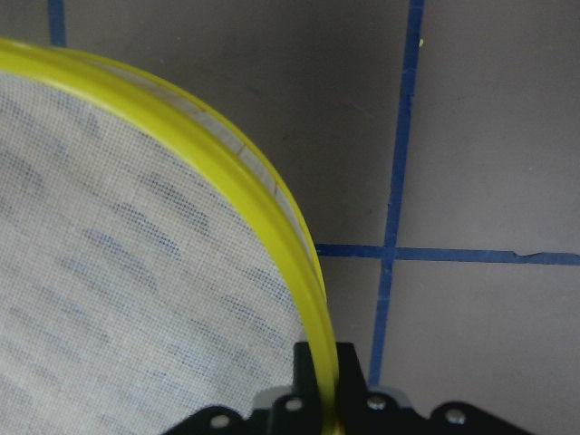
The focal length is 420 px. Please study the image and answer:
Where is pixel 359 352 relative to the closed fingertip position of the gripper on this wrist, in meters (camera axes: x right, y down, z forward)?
(0.044, 0.054, 0.191)

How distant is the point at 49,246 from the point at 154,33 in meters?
0.184

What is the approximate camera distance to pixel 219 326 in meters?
0.160

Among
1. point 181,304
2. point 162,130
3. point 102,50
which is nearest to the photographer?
point 162,130

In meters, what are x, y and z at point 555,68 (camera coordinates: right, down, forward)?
(0.190, -0.107, 0.301)

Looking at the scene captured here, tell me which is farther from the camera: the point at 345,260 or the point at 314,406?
the point at 345,260

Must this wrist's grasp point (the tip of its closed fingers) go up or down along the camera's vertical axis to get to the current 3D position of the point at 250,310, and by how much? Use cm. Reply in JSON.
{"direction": "up", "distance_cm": 2.3}

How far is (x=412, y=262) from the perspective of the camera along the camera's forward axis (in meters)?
0.333

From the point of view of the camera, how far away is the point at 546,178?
32.2cm

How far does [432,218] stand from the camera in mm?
325

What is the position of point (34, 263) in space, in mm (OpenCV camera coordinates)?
(-94, 17, 153)

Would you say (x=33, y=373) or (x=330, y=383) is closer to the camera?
(x=330, y=383)

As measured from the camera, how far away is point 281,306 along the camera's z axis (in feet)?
0.496

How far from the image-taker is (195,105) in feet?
0.402

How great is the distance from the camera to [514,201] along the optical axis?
325 mm

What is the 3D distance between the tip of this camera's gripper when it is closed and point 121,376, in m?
0.079

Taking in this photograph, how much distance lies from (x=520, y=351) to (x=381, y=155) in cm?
21.3

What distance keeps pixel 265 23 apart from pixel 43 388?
24.3cm

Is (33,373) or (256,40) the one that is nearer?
(33,373)

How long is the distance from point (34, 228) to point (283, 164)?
184 mm

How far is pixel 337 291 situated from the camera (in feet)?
1.101

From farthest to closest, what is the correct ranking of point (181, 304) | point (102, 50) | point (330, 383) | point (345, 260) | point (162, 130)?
point (345, 260)
point (102, 50)
point (181, 304)
point (330, 383)
point (162, 130)

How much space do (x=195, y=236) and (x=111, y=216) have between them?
30 mm

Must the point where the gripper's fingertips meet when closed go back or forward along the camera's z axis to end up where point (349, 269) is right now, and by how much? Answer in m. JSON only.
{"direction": "forward", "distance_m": 0.171}

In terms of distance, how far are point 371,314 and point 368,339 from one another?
2.3cm

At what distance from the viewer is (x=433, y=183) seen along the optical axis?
1.042 ft

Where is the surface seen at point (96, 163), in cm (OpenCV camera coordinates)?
(-6.6, -1.8, 14.1)
